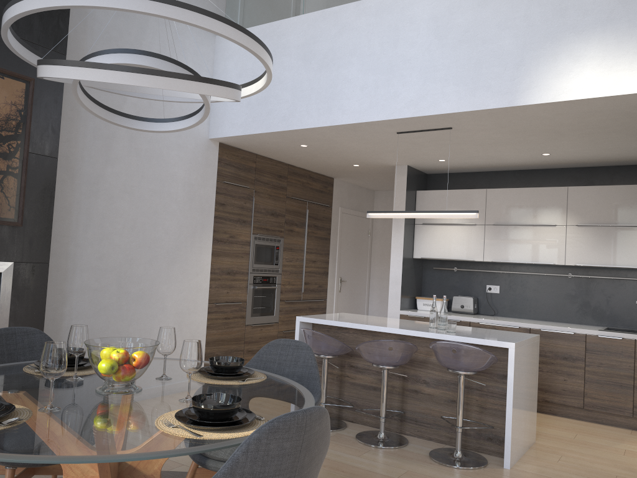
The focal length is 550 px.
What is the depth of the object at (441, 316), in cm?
433.0
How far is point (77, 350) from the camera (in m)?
2.226
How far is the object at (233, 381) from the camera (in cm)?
250.7
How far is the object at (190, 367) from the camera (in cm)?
203.5
